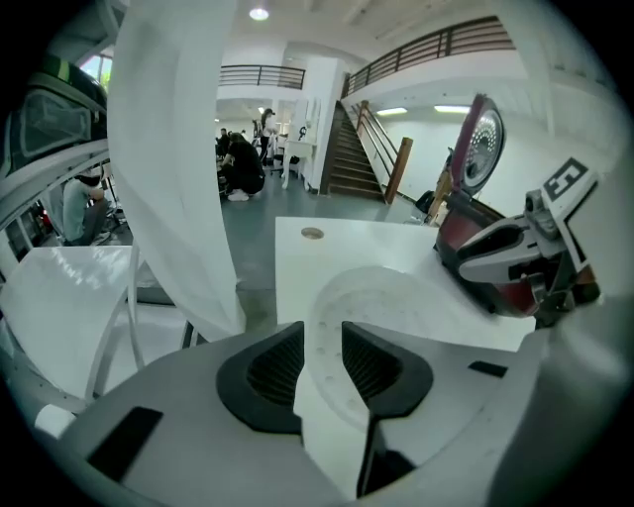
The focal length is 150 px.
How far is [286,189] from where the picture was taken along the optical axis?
91.84 inches

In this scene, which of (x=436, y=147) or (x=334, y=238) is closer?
(x=334, y=238)

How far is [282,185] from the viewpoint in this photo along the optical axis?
2.325 m

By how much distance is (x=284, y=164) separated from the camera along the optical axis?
2222mm

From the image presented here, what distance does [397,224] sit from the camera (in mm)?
530

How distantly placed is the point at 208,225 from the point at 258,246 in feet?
2.634

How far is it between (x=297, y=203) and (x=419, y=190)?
9.987 ft

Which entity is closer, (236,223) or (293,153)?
(236,223)

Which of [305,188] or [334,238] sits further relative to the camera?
[305,188]

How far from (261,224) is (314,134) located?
1.792 m

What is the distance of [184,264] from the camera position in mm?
352

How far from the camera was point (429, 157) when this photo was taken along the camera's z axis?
8.651ft

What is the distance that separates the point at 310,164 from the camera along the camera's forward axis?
7.311 feet

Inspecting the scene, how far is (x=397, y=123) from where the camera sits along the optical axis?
310.2cm

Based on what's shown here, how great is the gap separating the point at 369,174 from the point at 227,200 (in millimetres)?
2735

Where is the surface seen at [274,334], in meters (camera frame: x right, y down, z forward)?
(-0.029, 0.052, 0.084)

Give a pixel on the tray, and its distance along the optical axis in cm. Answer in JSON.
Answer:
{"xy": [387, 298], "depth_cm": 25.2}

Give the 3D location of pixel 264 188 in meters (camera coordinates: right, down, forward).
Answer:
(-0.922, -1.021, 2.238)
